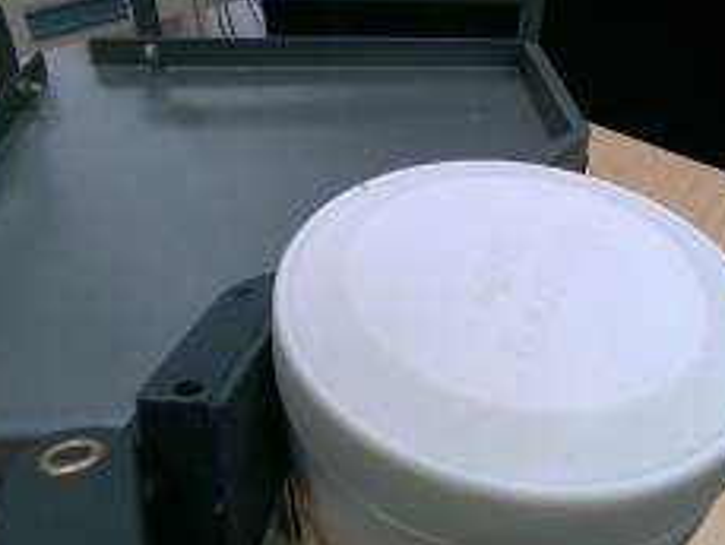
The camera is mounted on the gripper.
Give the pixel coordinates of the dark railed tray.
column 150, row 147

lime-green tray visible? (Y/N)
N

